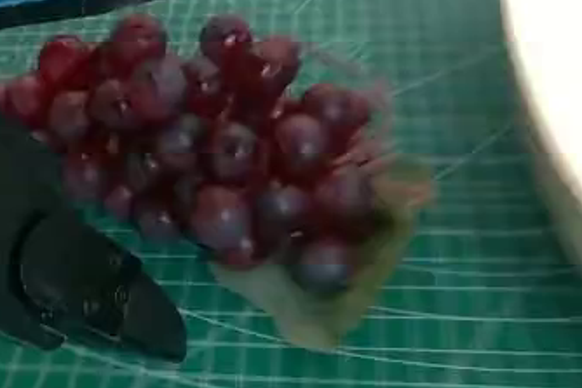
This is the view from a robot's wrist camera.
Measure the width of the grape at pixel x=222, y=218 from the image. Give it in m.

The grape at pixel x=222, y=218: about 0.016 m.

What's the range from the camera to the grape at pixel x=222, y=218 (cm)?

That's 18.6 cm.

